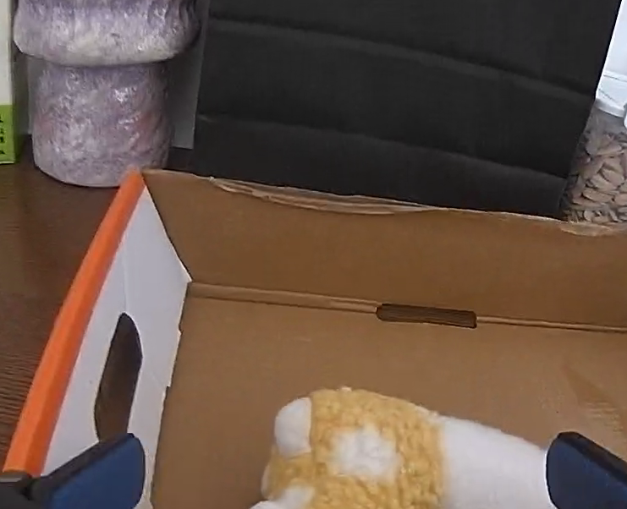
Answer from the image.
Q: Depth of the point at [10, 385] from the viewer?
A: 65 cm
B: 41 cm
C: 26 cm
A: C: 26 cm
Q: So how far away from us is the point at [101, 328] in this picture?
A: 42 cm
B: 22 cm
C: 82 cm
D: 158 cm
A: B: 22 cm
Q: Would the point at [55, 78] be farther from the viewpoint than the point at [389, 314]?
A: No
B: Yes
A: B: Yes
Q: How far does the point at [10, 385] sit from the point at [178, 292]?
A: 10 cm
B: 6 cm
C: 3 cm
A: A: 10 cm
